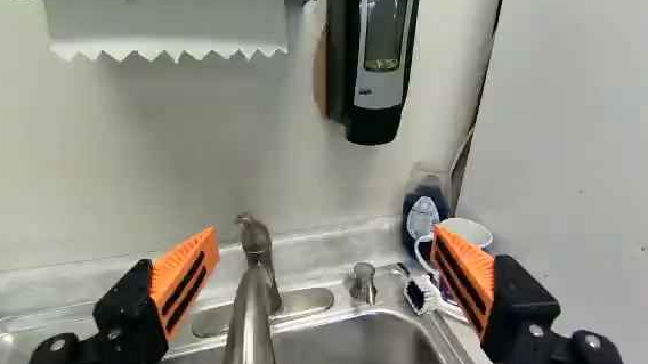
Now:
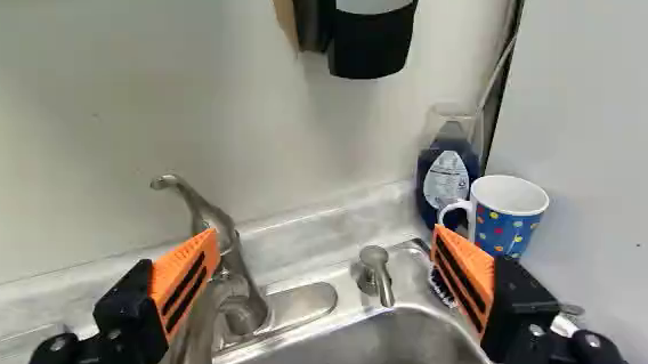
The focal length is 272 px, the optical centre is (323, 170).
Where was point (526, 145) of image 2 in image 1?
[480, 198]
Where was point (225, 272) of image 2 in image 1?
[260, 264]
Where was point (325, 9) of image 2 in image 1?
[347, 103]
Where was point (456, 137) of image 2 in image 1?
[433, 186]
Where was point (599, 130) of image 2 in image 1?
[520, 193]
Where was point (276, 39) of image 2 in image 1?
[312, 110]
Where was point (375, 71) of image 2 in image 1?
[375, 141]
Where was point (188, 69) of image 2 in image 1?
[253, 124]
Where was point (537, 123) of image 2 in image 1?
[486, 184]
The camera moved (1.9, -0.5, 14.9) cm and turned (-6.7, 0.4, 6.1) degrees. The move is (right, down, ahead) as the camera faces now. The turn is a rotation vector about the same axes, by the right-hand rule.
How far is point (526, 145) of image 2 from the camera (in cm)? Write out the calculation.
Match in image 1: (480, 198)
Lens distortion: small
Corrected for the turn = (480, 198) rotated by (6.7, -0.4, -6.1) degrees = (478, 149)
Shift in x = 478 - 526 = -48 px
Pixels from centre = 478 - 323 = 155 px
Depth = (focal length * move right - pixels from centre * move ahead) / shift = (272 * 1.9 - 155 * 14.9) / (-48) = (516.8 - 2309.5) / (-48) = -1792.7 / (-48) = 37.3 cm
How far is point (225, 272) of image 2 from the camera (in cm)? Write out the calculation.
Match in image 1: (260, 264)
Lens distortion: small
Corrected for the turn = (260, 264) rotated by (6.7, -0.4, -6.1) degrees = (269, 236)
Shift in x = 269 - 225 = 44 px
Pixels from centre = 269 - 323 = -54 px
Depth = (focal length * move right - pixels from centre * move ahead) / shift = (272 * 1.9 - (-54) * 14.9) / 44 = (516.8 - (-804.6)) / 44 = 1321.4 / 44 = 30.0 cm
